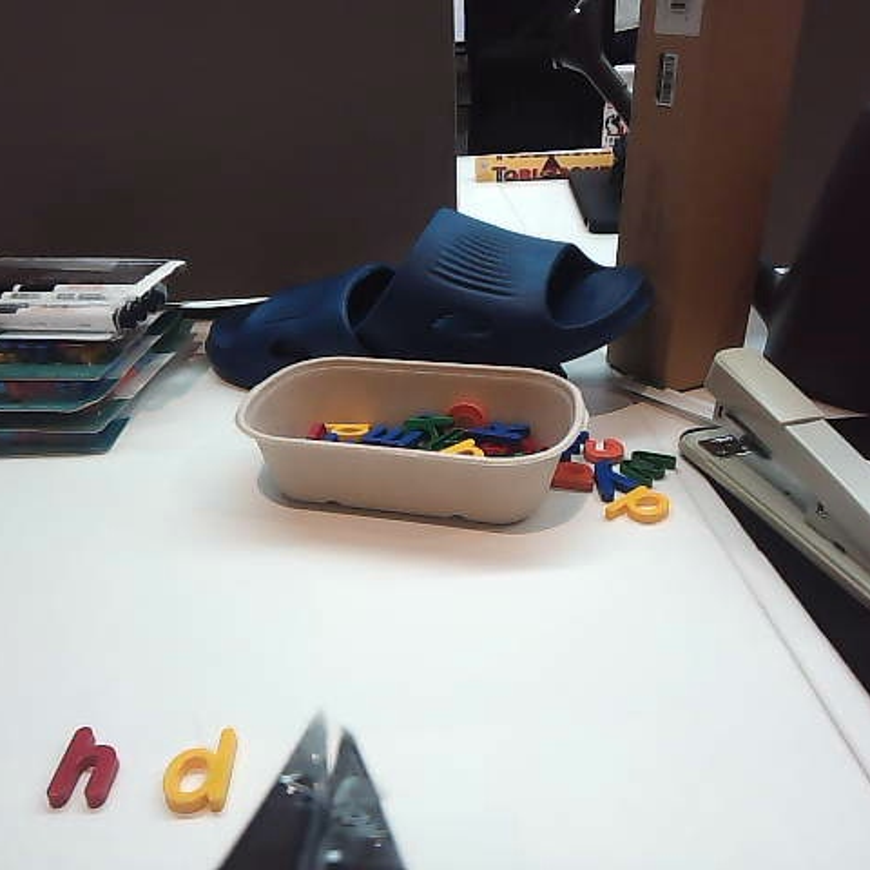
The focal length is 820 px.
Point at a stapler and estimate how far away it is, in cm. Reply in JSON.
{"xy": [771, 448], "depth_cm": 42.3}
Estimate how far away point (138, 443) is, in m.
0.536
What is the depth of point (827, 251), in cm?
53.4
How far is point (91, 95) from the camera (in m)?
0.630
